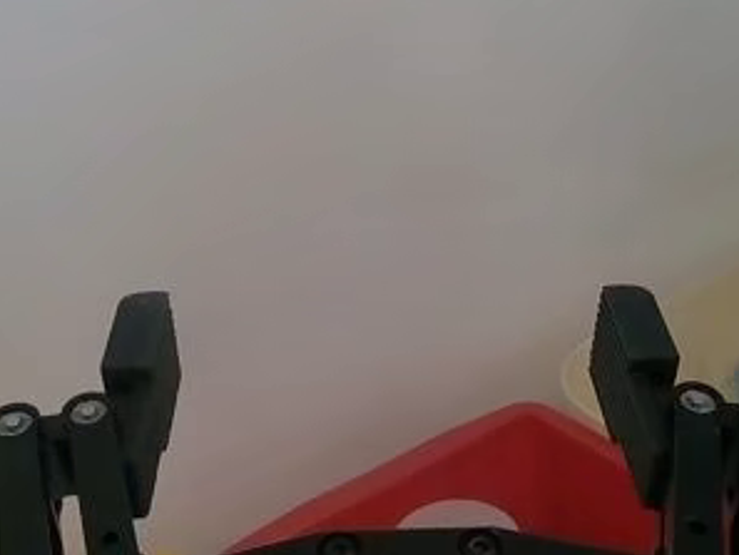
### Point column 90, row 26 — depth (cm)? Round it.
Approximately 37 cm.

### How far into the scene is point column 58, row 344, counting from the camera (cm)? Round it.
It's 41 cm away.

### is point column 60, row 110 nearer to camera compared to point column 730, row 18
yes

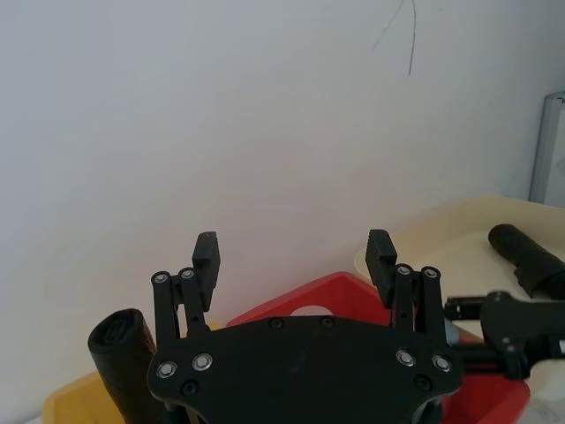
### Point column 146, row 156 — depth (cm)? Round it.
Approximately 36 cm.

### How far into the scene is point column 116, row 250, counting from the camera (cm)? Round it.
It's 37 cm away.

### is point column 456, row 126 nearer to camera compared to point column 475, row 316
no

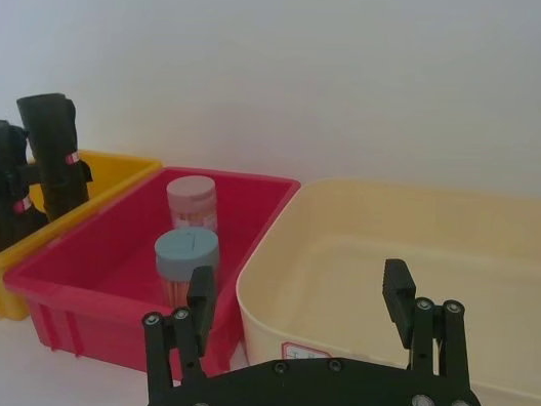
### Point column 138, row 376 — depth (cm)? Round it.
Approximately 31 cm.

### How far into the scene is point column 316, row 400, counting from the camera (cm)? Round it.
It's 10 cm away.

### is point column 12, row 158 nearer to camera compared to point column 445, row 139
yes

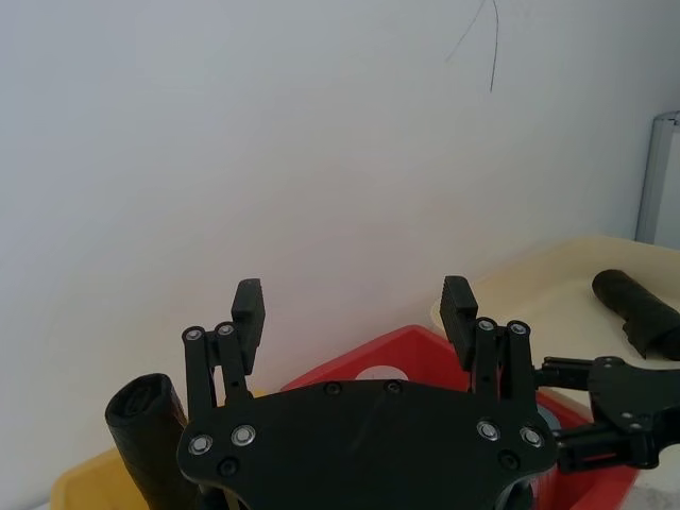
### Point column 257, row 186 — depth (cm)? Round it.
Approximately 40 cm.

### How far into the scene is point column 527, row 69, counting from the camera (cm)? Round it.
It's 56 cm away.

### is point column 275, row 413 nearer to camera compared to point column 619, row 378
yes

